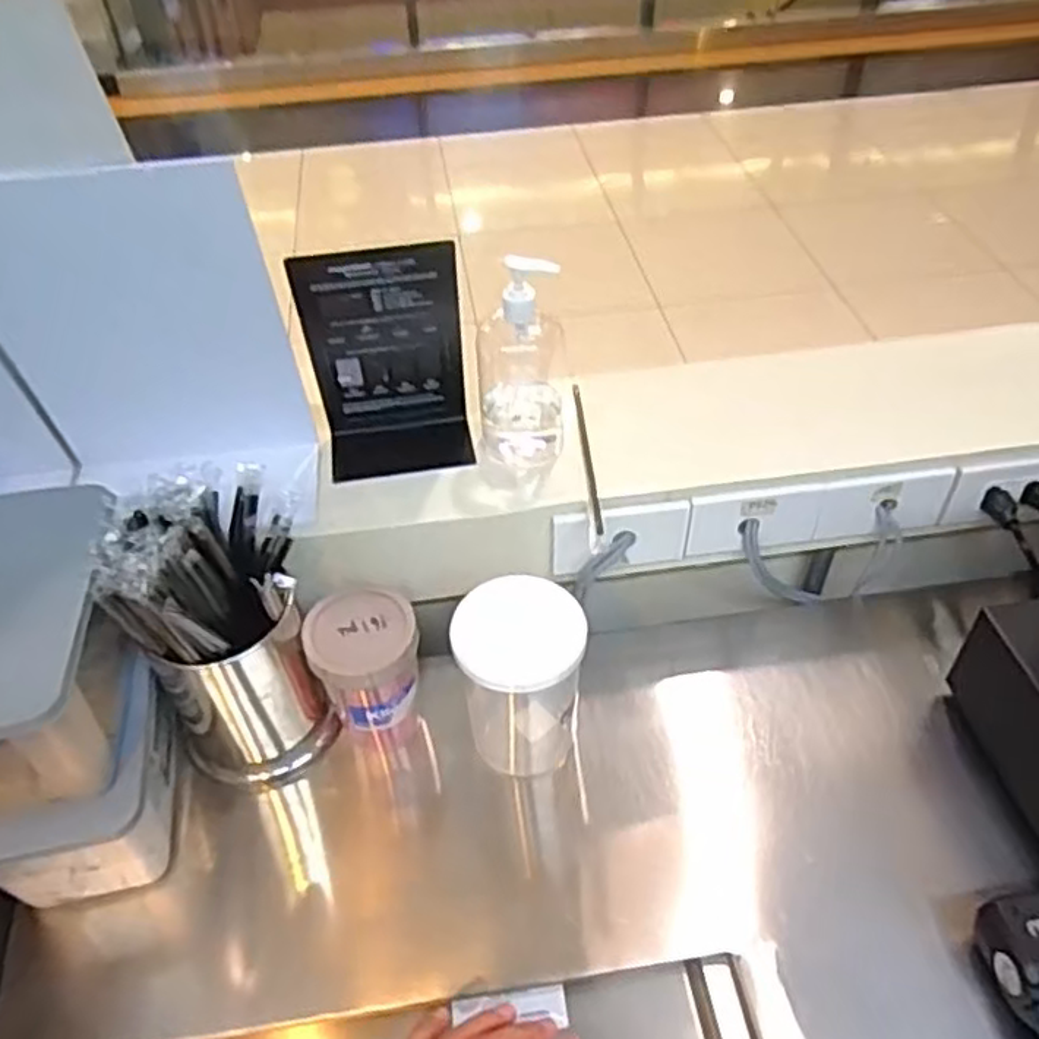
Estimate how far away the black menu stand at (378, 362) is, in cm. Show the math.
Endpoints: (369, 249), (393, 475)
True span ≈ 19.3 cm
Span in the image = sqrt((393 - 369)^2 + (475 - 249)^2) = 227 px
Focal length ≈ 880 px
Depth = focal length * true span / span in the image = 880 * 19.3 / 227 = 74.8 cm
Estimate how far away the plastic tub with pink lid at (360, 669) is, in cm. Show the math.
Endpoints: (365, 587), (365, 731)
True span ≈ 11.8 cm
Span in the image = 731 - 587 = 144 px
Depth = focal length * true span / span in the image = 880 * 11.8 / 144 = 72.1 cm
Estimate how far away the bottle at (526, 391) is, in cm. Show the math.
Endpoints: (516, 254), (526, 498)
True span ≈ 20.3 cm
Span in the image = sqrt((526 - 516)^2 + (498 - 254)^2) = 244 px
Depth = focal length * true span / span in the image = 880 * 20.3 / 244 = 73.2 cm
